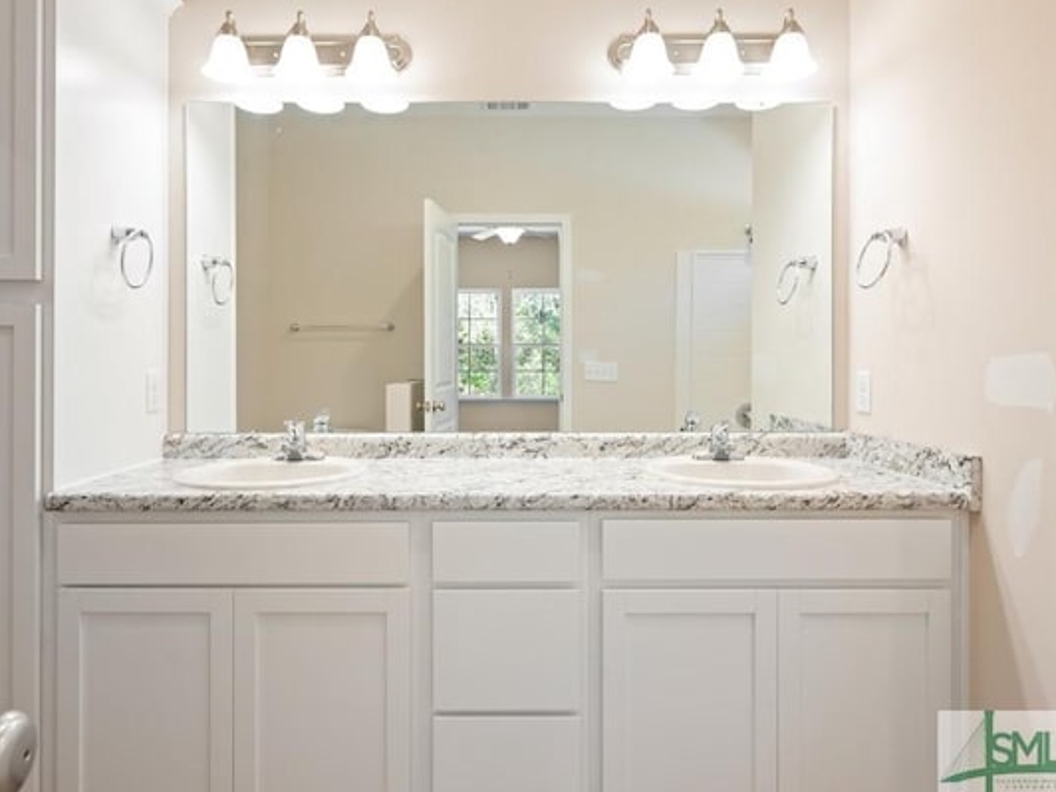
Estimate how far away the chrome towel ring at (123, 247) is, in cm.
194.9
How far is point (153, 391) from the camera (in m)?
2.127
